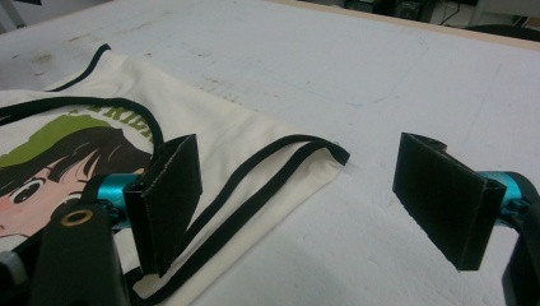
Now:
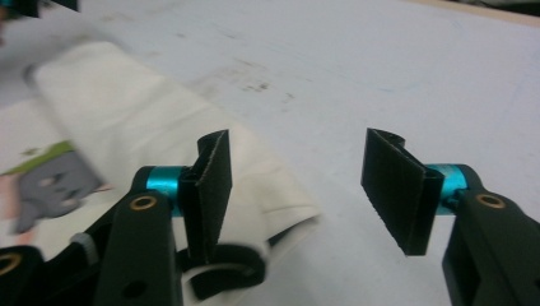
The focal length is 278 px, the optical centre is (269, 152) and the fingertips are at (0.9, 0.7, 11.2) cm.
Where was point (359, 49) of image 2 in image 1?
[328, 65]
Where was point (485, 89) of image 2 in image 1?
[452, 102]
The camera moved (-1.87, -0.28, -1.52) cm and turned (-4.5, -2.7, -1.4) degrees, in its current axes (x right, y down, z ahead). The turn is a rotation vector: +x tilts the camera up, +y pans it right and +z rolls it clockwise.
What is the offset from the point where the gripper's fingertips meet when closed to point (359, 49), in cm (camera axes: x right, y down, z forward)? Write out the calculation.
Match in image 1: (328, 65)
Lens distortion: small
Without the rotation = (328, 65) rotated by (4.5, 2.7, 1.4) degrees = (346, 41)
Shift in x = 346 − 359 = -13 px
Pixels from centre = 346 − 269 = 77 px
Depth = (focal length × move right − pixels from centre × move ahead) ÷ shift = (278 × (-1.87) − 77 × (-1.52)) ÷ (-13) = (-519.86 − (-117.04)) ÷ (-13) = -402.82 ÷ (-13) = 31.0 cm
Right of the camera = (x − centre x) × depth ÷ focal length = (359 − 269) × 31.0 ÷ 278 = 10.0 cm
Down from the camera = (y − centre y) × depth ÷ focal length = (49 − 152) × 31.0 ÷ 278 = -11.5 cm
Offset = (right, down, depth) − fingertips = (10.0, -11.5, 31.0) − (0.9, 0.7, 11.2) = (9.1, -12.2, 19.8) cm
Between the fingers? no
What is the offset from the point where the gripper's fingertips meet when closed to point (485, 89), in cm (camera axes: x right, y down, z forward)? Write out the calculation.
Match in image 1: (452, 102)
Lens distortion: small
Without the rotation = (452, 102) rotated by (4.5, 2.7, 1.4) degrees = (476, 82)
Shift in x = 476 − 485 = -9 px, too small to triangulate
Estimated depth ≈ 24.5 cm
Right of the camera ≈ 19.3 cm
Down from the camera ≈ -5.6 cm
Offset = (right, down, depth) − fingertips = (19.3, -5.6, 24.5) − (0.9, 0.7, 11.2) = (18.4, -6.3, 13.3) cm
Between the fingers? no
